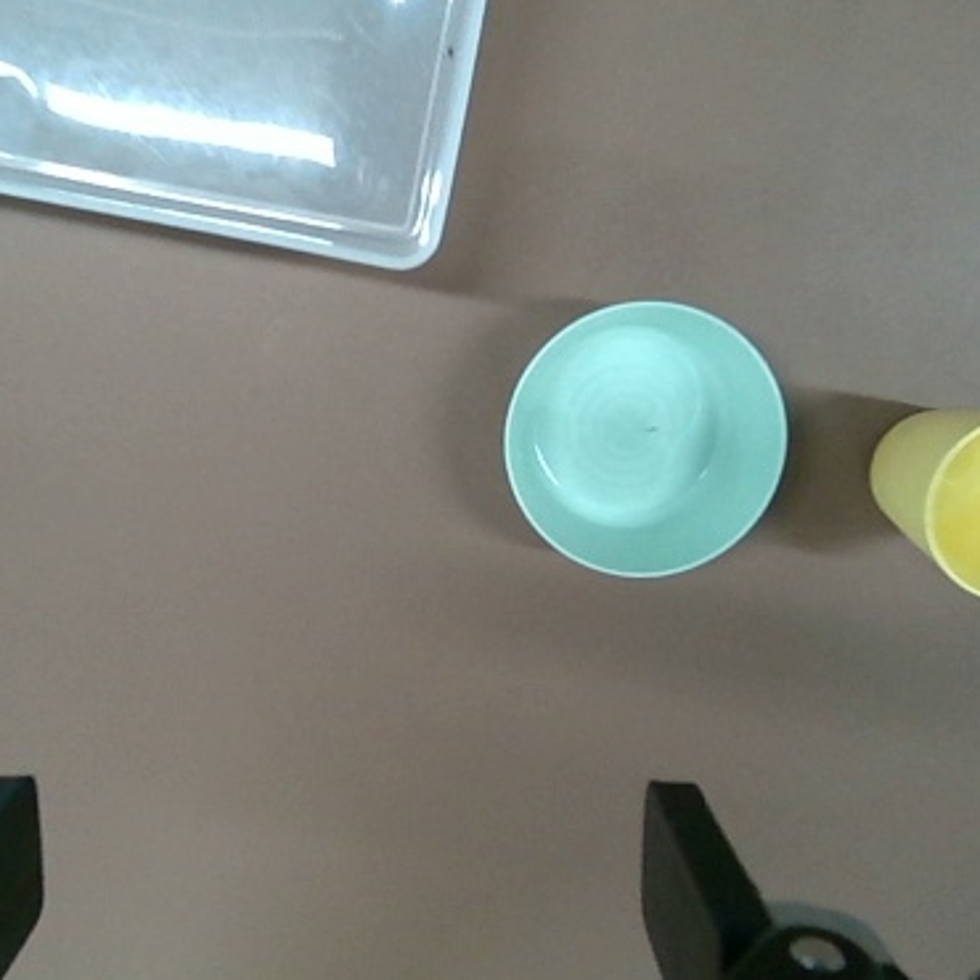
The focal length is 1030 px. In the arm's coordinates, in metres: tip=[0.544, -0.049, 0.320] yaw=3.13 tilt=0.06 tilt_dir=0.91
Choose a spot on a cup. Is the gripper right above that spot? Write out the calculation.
Cup: pixel (647, 417)
Going straight down, the gripper lands at: (412, 488)
Gap right in the picture: about 0.111 m
Gap up in the picture: about 0.032 m
Picture right, in the arm's axes = (cos(yaw), sin(yaw)) = (cos(3.13), sin(3.13)) = (-1.000, 0.012)
Picture up, in the arm's axes = (-sin(yaw), cos(yaw)) = (-0.012, -1.000)
Move = gap right * picture right + gap up * picture up = 0.111 * (-1.000, 0.012) + 0.032 * (-0.012, -1.000) = (-0.111, -0.031) m
Target = tip + move = (0.544, -0.049) + (-0.111, -0.031) = (0.433, -0.080) m
Length of the move = sqrt((-0.111)^2 + (-0.031)^2) = 0.115 m
Lined up (within 0.02 m)? 0.115 >= 0.02, so no
